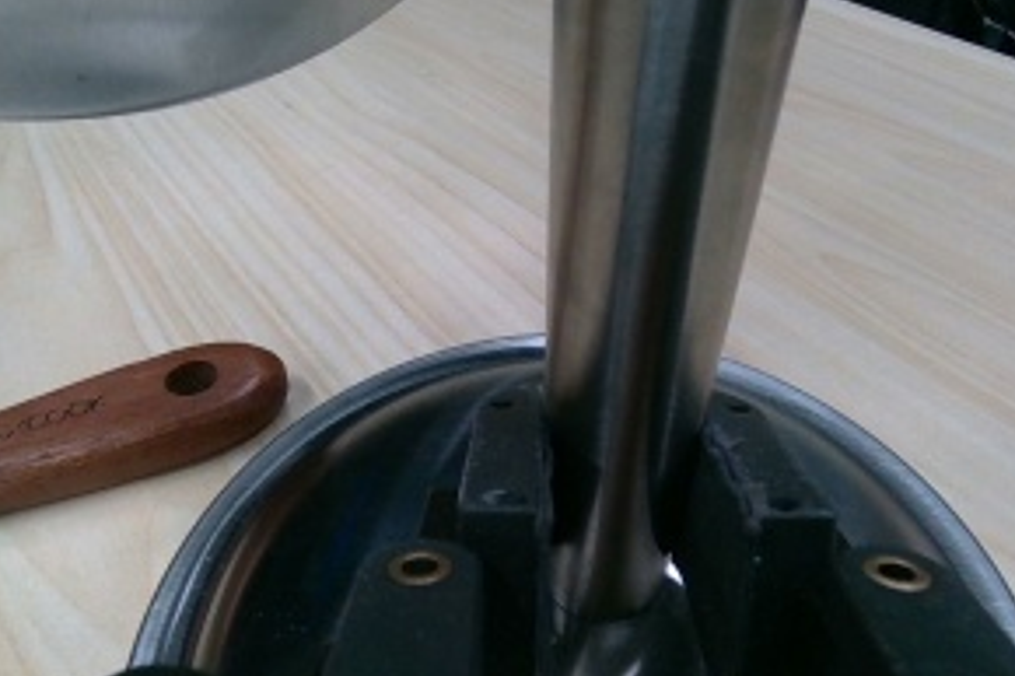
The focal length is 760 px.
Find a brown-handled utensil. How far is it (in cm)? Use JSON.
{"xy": [134, 422], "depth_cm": 14.3}
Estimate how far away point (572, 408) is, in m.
0.08
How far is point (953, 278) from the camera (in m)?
0.20
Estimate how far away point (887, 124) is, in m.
0.26
